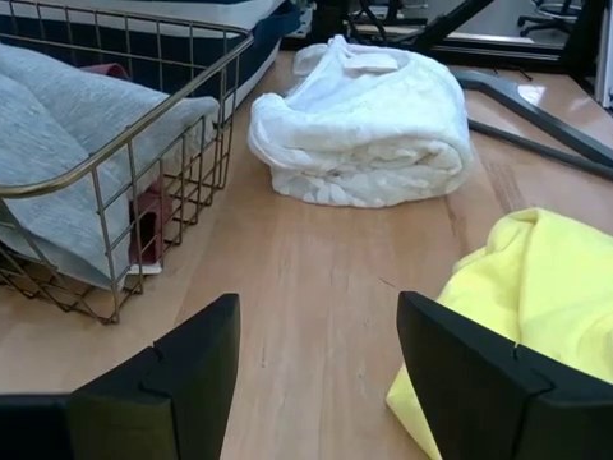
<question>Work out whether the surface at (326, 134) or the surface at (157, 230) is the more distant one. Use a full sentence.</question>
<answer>In terms of distance to the camera, between the surface at (326, 134) and the surface at (157, 230) the larger belongs to the surface at (326, 134).</answer>
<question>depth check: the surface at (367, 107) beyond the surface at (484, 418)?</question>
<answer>yes</answer>
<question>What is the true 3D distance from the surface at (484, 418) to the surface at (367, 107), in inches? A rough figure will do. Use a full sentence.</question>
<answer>The real-world distance between the surface at (484, 418) and the surface at (367, 107) is approximately 11 in.</answer>
